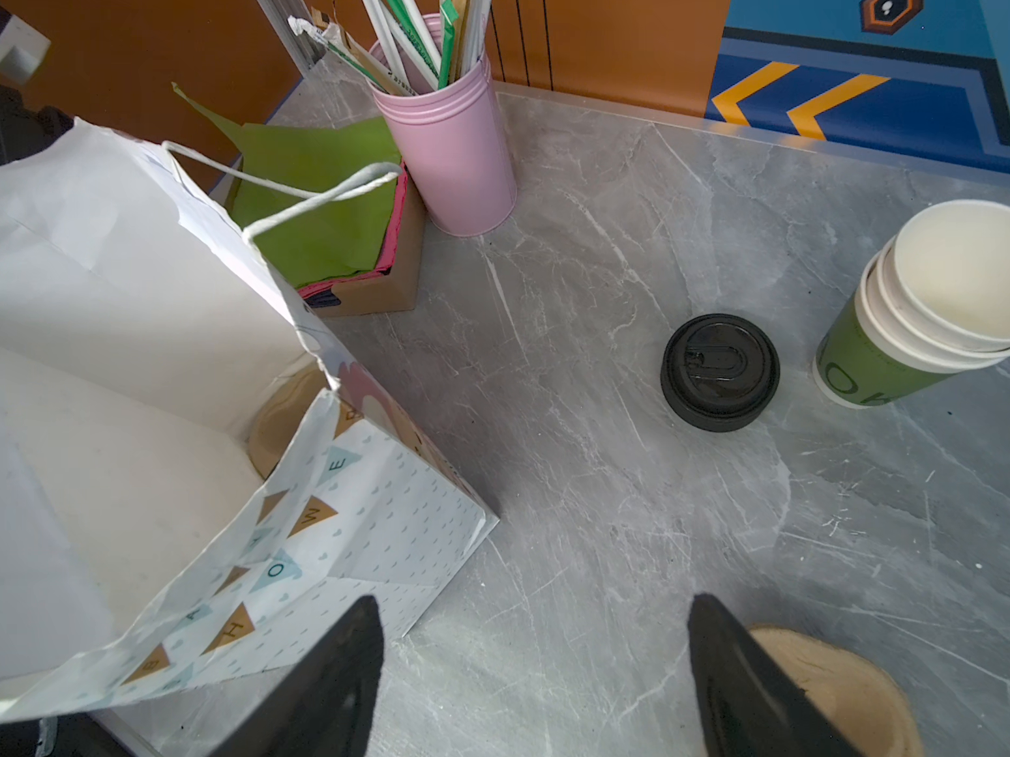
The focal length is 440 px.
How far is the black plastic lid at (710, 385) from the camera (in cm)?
33.8
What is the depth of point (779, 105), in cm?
49.1
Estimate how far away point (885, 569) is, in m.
0.315
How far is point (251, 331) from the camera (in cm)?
33.4
